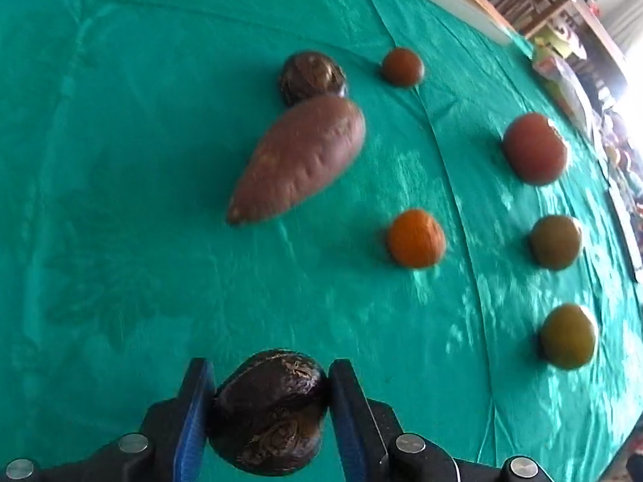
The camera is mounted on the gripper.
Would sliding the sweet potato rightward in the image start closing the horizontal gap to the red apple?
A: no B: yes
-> B
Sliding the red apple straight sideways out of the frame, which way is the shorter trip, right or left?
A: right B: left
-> A
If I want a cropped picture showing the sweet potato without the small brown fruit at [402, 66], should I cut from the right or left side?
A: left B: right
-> B
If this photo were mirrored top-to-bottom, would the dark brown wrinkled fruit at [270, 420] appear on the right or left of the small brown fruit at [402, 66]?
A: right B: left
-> B
